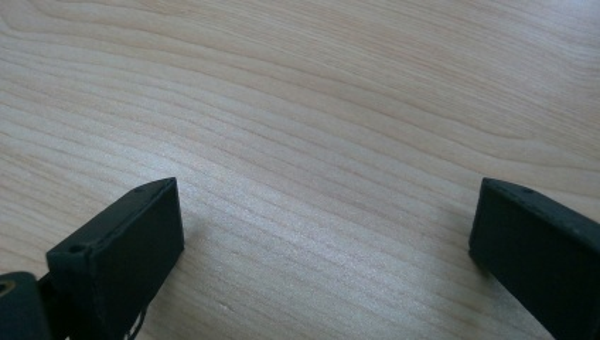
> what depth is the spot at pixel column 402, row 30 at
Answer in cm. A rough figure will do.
14 centimeters
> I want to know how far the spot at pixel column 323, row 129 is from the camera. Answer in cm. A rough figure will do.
12 centimeters
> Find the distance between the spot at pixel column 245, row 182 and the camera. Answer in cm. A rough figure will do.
11 centimeters
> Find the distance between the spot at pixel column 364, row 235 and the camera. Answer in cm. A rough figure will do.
10 centimeters
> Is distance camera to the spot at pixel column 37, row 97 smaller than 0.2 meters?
Yep
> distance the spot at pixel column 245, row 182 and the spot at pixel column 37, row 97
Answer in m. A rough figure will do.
0.10 meters
